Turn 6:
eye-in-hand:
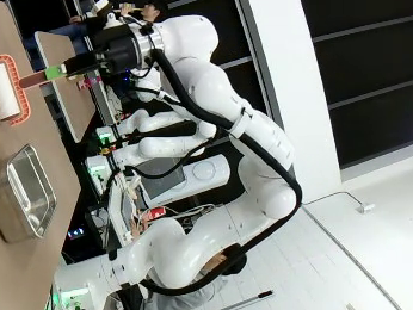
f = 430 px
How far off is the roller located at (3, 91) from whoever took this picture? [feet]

2.4ft

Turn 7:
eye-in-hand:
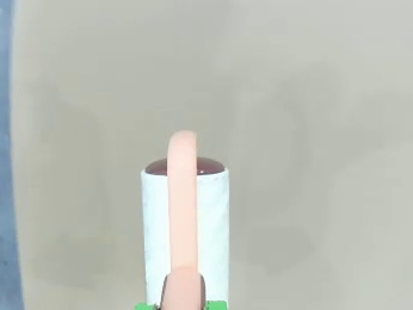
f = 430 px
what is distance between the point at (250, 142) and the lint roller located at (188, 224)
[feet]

0.5ft

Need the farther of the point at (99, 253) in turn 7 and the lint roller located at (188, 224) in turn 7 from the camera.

the point at (99, 253) in turn 7

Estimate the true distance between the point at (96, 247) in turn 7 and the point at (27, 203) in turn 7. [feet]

0.2ft

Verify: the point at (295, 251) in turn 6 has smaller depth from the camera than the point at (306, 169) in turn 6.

yes

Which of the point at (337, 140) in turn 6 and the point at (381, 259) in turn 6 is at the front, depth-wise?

the point at (381, 259) in turn 6

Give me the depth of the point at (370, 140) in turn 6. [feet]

18.5ft

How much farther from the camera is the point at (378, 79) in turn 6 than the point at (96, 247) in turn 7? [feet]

16.9ft

